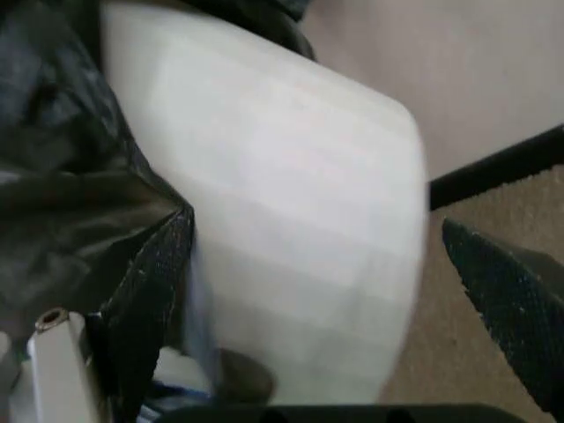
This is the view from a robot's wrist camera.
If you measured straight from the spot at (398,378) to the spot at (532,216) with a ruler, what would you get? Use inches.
10.9 inches

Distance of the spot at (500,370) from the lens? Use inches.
14.6 inches

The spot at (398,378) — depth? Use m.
0.466 meters

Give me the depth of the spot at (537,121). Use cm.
40.8 centimeters

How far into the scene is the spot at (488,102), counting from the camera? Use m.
0.411 meters

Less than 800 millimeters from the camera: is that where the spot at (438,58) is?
Yes

